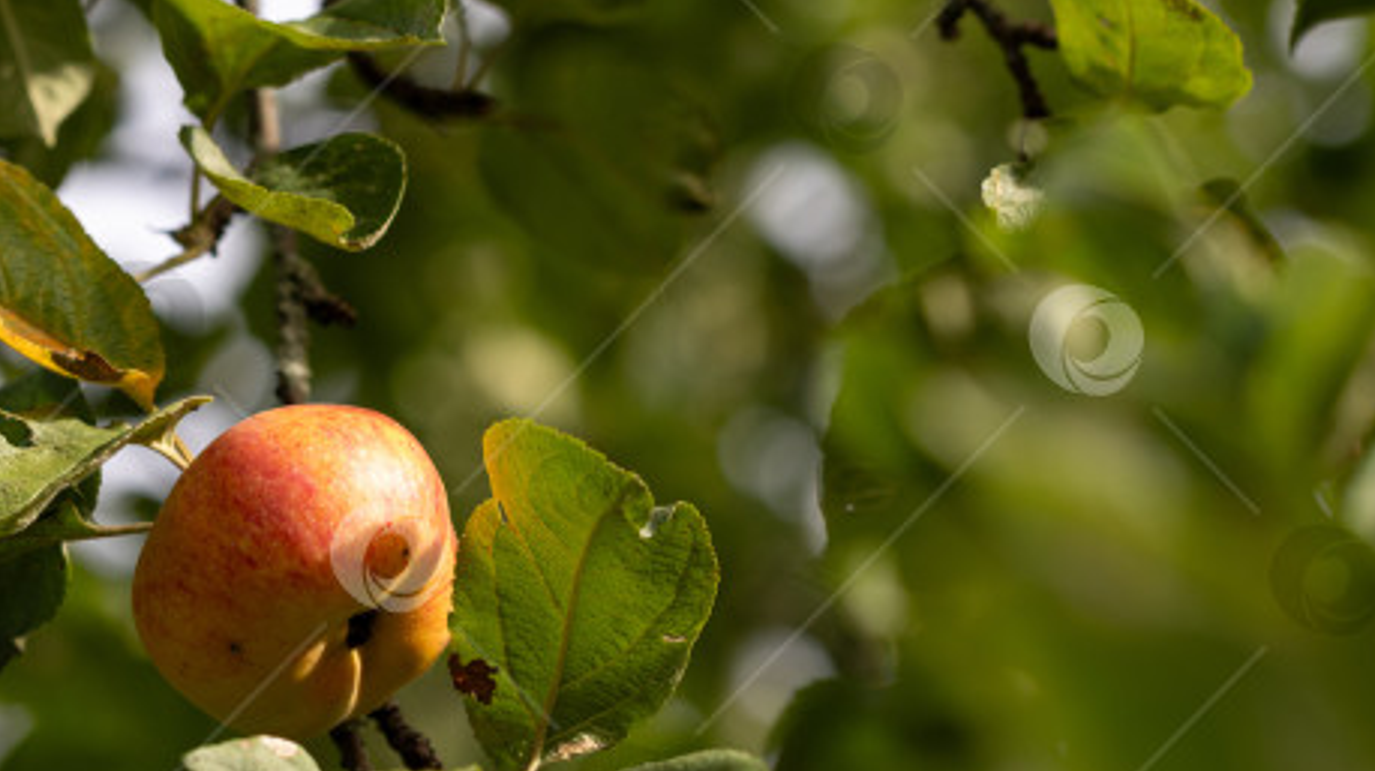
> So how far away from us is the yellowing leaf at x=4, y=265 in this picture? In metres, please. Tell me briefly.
The yellowing leaf at x=4, y=265 sits 0.55 metres from the camera.
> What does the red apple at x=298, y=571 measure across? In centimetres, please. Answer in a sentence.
The span of the red apple at x=298, y=571 from edge to edge is 6 centimetres.
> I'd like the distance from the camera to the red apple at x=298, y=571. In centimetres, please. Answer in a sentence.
The camera is separated from the red apple at x=298, y=571 by 54 centimetres.
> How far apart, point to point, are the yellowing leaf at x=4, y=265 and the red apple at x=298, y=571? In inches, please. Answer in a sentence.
The estimated distance from the red apple at x=298, y=571 to the yellowing leaf at x=4, y=265 is 3 inches.
